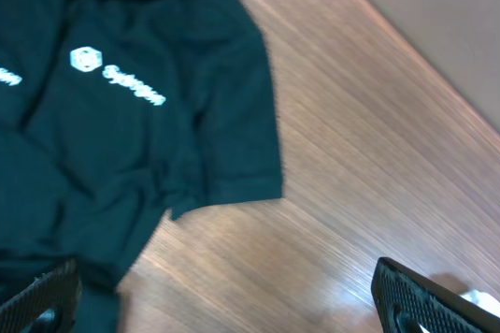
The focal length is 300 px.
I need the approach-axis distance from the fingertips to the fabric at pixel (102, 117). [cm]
19.9

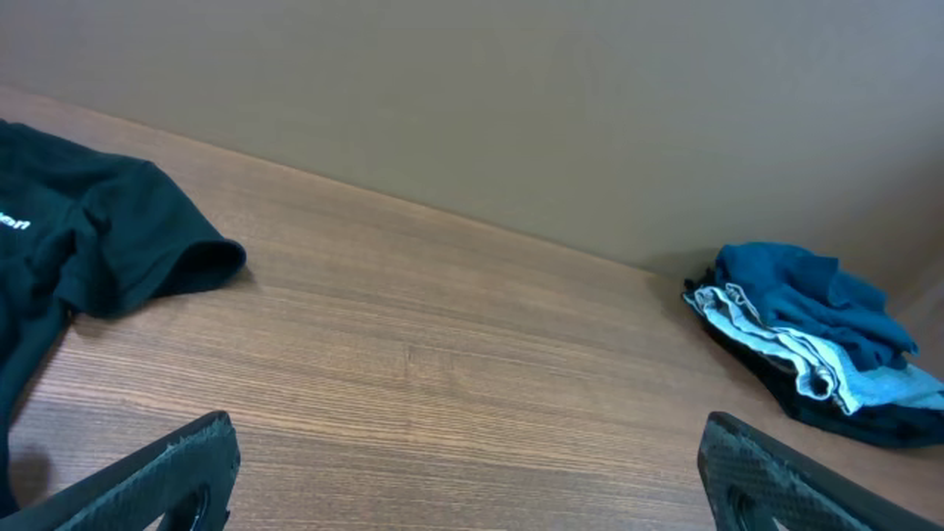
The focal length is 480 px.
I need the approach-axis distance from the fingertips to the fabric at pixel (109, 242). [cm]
24.8

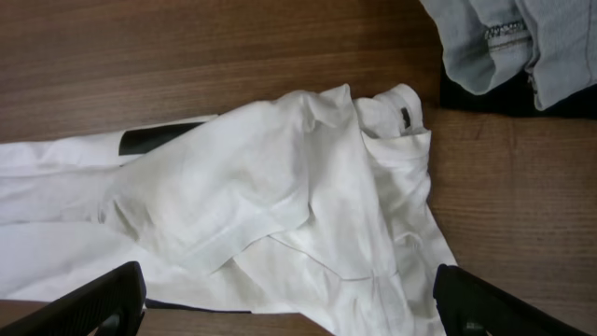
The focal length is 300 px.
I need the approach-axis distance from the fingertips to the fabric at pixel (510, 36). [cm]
9.3

